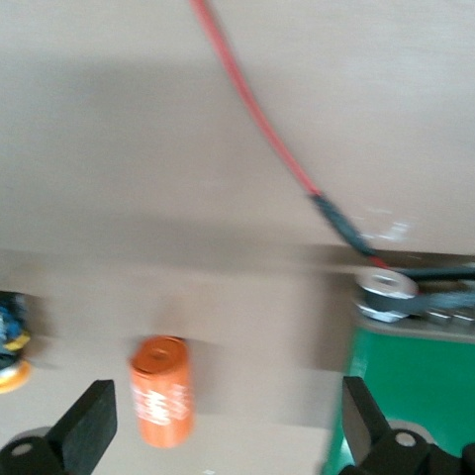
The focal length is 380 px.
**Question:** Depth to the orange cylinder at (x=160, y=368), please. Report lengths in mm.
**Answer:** About 285 mm.

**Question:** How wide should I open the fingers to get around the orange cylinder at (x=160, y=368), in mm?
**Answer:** About 44 mm.

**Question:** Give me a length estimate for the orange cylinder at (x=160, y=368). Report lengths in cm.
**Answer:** About 9.1 cm.

